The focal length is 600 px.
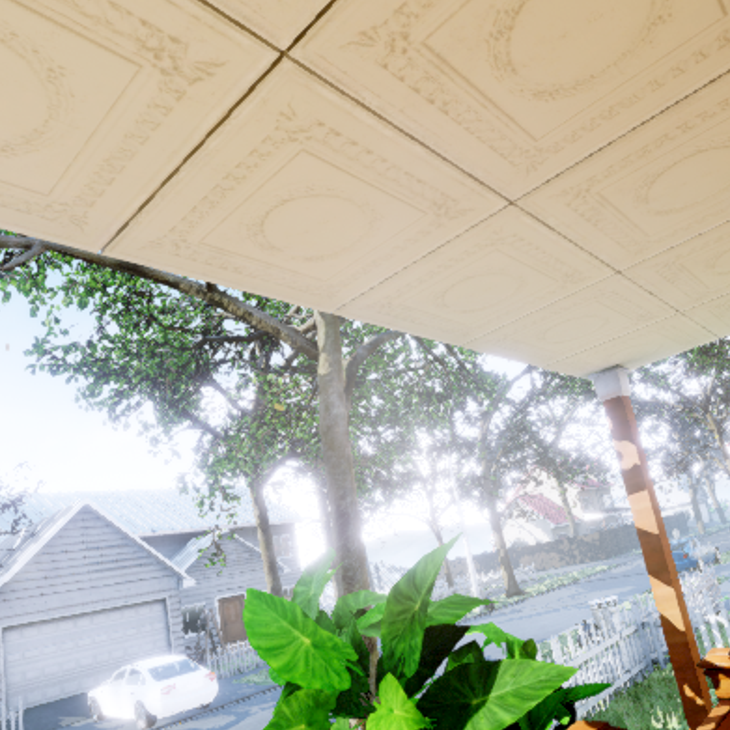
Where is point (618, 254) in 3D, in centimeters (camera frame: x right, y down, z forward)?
(117, -49, 270)

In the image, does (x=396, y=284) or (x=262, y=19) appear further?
(x=396, y=284)

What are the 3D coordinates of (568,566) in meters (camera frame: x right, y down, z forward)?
(16.48, 16.31, 44.91)

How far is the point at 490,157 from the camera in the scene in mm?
1936

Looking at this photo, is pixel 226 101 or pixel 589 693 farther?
pixel 589 693

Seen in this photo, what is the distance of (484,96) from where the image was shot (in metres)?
1.69

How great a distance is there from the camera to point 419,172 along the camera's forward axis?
77.1 inches

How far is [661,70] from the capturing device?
1682 millimetres

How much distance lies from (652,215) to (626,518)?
2939 inches

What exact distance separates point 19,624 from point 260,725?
34.4 feet

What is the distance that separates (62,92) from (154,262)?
2.45ft

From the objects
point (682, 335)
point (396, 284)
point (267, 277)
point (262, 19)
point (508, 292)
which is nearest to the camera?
point (262, 19)

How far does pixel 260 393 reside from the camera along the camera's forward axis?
12992 millimetres

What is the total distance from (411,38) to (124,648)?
22.7 m

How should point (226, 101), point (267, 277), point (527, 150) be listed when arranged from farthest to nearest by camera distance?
point (267, 277)
point (527, 150)
point (226, 101)

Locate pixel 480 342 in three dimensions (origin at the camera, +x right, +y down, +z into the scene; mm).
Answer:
(698, -114, 3507)

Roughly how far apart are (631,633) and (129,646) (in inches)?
689

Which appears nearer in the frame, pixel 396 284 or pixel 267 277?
pixel 267 277

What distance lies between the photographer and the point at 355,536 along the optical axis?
8.71 meters

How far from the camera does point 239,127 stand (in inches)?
66.4

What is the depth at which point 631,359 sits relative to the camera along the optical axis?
4395 mm

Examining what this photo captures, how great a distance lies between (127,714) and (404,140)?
1727 cm

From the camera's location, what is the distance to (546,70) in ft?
5.35
